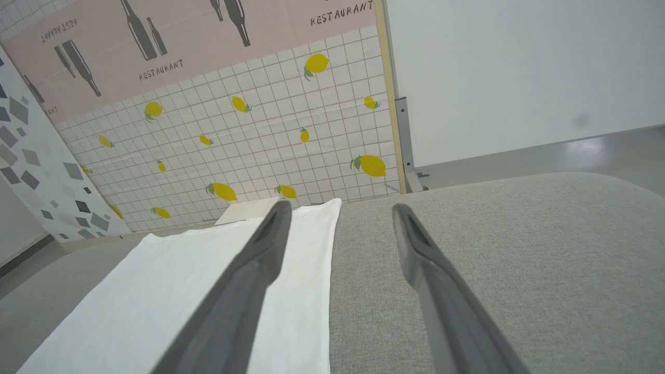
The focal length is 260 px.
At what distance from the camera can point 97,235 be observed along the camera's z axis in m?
1.26

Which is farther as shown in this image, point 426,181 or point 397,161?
point 426,181

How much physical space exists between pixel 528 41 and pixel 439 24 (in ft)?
0.99

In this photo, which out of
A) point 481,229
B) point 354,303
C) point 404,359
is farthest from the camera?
point 481,229

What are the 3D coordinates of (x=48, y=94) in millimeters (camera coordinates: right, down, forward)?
(-1059, -342, 893)

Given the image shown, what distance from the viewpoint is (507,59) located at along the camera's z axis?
0.85 m

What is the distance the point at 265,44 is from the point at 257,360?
792 mm

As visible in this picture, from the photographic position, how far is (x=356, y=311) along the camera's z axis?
0.23 metres

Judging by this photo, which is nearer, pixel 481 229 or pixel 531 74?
pixel 481 229

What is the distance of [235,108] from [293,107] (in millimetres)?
200

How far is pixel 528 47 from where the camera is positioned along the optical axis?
82.2cm

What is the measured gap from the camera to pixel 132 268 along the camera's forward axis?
389mm

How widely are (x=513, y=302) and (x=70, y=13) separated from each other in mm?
1287

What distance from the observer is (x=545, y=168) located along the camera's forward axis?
946 millimetres

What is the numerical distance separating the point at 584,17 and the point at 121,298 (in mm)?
1346

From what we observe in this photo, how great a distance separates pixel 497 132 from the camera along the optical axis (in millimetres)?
965

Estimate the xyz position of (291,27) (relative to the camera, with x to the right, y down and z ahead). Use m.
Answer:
(-0.116, -0.452, 0.721)

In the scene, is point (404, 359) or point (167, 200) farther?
point (167, 200)

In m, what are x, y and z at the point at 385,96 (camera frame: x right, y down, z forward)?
(0.161, -0.274, 0.778)

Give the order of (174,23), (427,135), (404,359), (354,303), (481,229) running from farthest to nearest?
(427,135), (174,23), (481,229), (354,303), (404,359)

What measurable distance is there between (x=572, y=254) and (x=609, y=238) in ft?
0.16

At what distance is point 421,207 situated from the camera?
35.7 centimetres

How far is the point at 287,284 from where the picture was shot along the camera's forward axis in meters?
0.28
